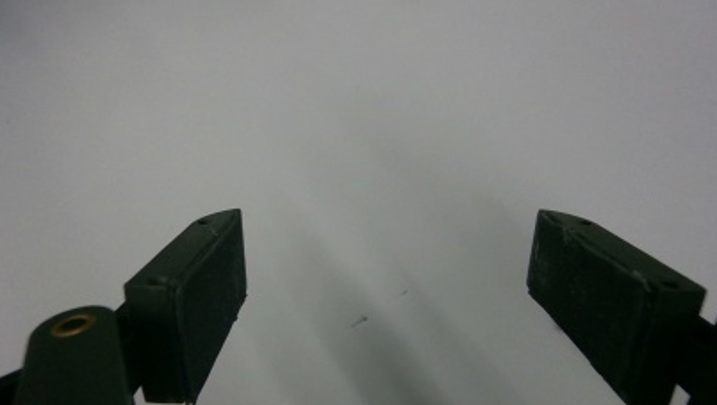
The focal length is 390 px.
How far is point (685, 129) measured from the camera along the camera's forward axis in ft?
0.531

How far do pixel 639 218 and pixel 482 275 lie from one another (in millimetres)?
64

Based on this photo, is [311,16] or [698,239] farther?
[311,16]

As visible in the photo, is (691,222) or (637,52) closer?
(691,222)

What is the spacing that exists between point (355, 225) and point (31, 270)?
132 millimetres

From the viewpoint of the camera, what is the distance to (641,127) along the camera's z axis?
16.4 cm

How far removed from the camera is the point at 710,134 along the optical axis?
16.0 centimetres

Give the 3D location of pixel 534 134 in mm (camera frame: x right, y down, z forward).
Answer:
(74, -29, 166)

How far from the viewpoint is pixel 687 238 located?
0.466 ft

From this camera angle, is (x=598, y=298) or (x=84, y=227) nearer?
(x=598, y=298)

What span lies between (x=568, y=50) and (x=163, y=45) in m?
0.204

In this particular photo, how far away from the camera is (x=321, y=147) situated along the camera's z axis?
16.9cm

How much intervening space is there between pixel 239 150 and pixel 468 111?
10.3 centimetres

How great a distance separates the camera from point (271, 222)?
0.156 metres

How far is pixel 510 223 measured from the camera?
149 millimetres

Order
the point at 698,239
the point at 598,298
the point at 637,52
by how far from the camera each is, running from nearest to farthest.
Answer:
the point at 598,298 < the point at 698,239 < the point at 637,52

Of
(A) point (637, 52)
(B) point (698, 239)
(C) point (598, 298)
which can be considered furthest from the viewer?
(A) point (637, 52)

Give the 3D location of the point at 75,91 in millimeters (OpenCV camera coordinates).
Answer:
(-143, -56, 194)

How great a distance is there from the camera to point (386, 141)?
169mm

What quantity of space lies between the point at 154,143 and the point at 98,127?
0.105ft

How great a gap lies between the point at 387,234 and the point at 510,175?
0.056 m

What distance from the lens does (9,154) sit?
179 mm

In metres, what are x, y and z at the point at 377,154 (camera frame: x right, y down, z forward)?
(0.008, -0.021, 0.166)
